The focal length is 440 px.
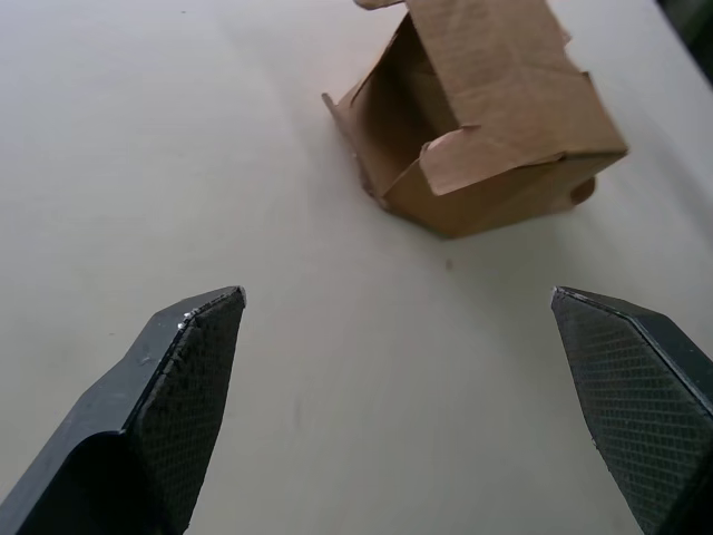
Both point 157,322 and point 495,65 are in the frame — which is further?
point 495,65

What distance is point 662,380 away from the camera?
0.215ft

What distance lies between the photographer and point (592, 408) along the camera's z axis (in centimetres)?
8.5

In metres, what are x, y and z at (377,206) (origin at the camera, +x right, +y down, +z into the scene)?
(0.010, -0.029, 0.213)

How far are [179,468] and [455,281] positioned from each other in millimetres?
168

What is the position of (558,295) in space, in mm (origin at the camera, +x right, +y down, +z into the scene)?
(47, 7, 102)

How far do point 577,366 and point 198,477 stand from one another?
0.252ft

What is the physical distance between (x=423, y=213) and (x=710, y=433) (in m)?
0.16

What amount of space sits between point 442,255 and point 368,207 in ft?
0.15

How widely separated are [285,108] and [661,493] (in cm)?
20.3

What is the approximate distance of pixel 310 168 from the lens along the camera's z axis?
206 mm

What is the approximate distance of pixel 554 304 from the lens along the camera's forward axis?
0.10 metres

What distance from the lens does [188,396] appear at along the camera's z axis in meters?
0.07

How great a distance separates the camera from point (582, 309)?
0.294 feet

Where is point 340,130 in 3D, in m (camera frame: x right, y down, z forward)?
(-0.008, -0.069, 0.223)

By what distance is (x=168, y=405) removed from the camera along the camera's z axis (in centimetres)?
6.4

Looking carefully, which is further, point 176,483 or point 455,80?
point 455,80

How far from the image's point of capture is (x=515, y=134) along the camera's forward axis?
0.18 meters

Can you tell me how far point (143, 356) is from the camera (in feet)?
0.22

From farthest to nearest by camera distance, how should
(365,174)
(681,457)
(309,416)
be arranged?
(365,174) → (309,416) → (681,457)

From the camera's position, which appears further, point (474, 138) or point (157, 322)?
point (474, 138)

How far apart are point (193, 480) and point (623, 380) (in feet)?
0.24

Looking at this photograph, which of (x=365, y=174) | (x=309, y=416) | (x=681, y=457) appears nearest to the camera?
(x=681, y=457)
